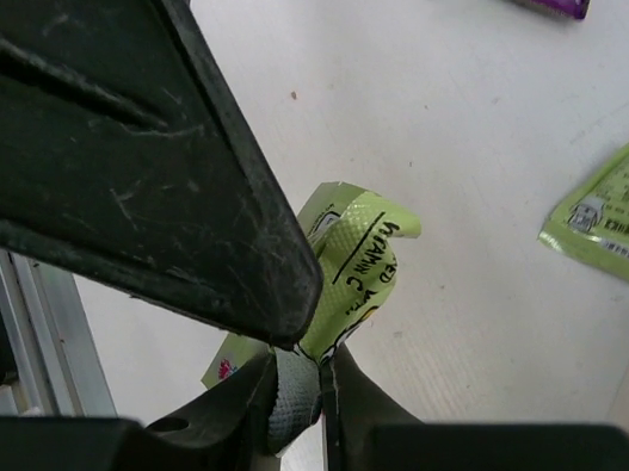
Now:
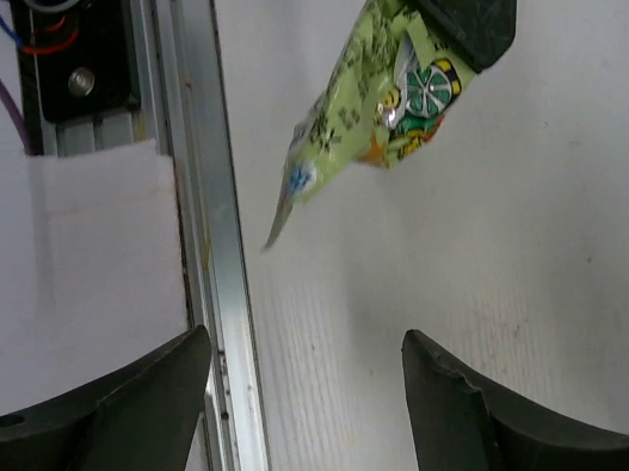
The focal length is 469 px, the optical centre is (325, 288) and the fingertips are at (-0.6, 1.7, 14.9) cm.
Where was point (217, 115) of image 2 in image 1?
[90, 354]
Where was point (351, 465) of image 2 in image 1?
out of view
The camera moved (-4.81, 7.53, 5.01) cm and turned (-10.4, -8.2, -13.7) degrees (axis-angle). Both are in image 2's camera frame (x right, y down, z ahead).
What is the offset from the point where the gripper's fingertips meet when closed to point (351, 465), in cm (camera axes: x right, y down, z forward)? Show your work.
In image 1: out of view, so can't triangulate
Depth by eye ≈ 27.9 cm
Right of the camera = (x − centre x) × depth ÷ focal length = (351 − 325) × 27.9 ÷ 469 = 1.5 cm
Down from the camera = (y − centre y) × depth ÷ focal length = (465 − 288) × 27.9 ÷ 469 = 10.5 cm
Offset = (right, down, depth) − fingertips = (1.5, 10.5, 27.9) − (-0.6, 1.7, 14.9) = (2.1, 8.8, 13.0) cm
Would the fingertips close on that exact spot? no
